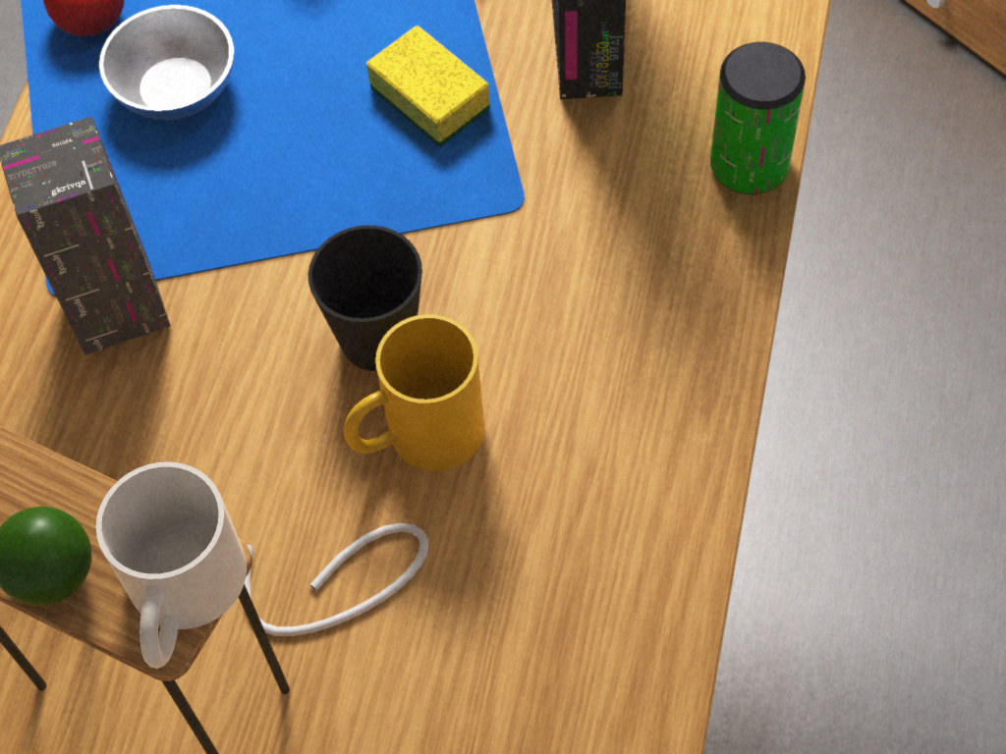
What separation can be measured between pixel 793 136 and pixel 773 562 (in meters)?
0.886

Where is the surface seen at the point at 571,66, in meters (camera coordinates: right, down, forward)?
(0.057, -0.260, 1.463)

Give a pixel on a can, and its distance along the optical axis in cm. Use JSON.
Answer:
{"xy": [756, 117], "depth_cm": 135.2}

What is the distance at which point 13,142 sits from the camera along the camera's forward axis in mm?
1253

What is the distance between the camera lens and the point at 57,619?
1.012 m

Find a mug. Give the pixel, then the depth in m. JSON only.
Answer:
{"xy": [425, 373], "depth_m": 1.342}

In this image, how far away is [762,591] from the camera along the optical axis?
2.154m

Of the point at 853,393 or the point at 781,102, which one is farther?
the point at 853,393

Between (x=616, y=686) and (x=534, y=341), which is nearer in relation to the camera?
(x=616, y=686)

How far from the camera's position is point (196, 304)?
1.414m

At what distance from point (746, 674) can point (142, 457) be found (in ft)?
3.252

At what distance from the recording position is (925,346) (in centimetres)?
231.4

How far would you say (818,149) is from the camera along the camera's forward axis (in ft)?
8.122

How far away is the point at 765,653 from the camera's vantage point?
83.28 inches

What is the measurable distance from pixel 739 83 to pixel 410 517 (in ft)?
1.373

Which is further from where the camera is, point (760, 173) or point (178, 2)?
point (178, 2)

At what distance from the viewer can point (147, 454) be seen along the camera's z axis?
1349mm

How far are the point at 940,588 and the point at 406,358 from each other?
1071 mm

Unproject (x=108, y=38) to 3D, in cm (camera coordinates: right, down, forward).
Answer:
(-33.7, -28.9, 149.5)
